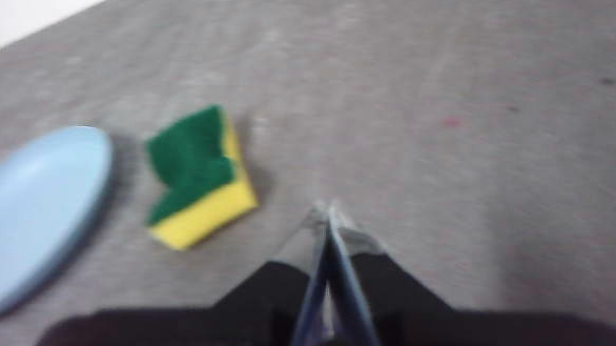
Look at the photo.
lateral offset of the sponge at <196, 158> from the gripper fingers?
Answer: 9 centimeters left
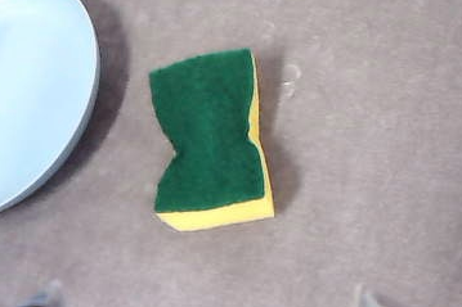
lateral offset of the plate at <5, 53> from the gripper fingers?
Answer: 16 centimeters left
